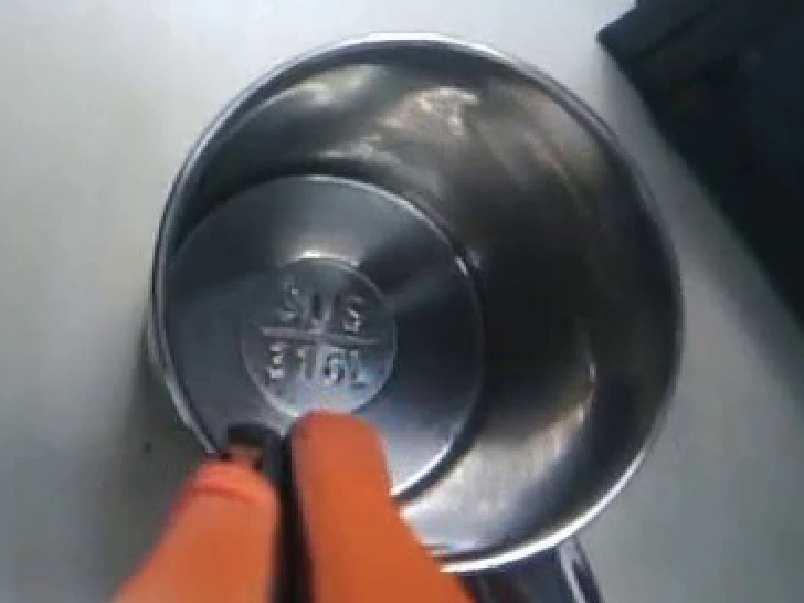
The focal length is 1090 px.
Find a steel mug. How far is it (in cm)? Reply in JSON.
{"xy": [422, 294], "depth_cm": 24.6}
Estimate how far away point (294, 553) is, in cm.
9.5
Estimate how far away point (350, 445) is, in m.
0.107
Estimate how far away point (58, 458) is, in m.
0.224
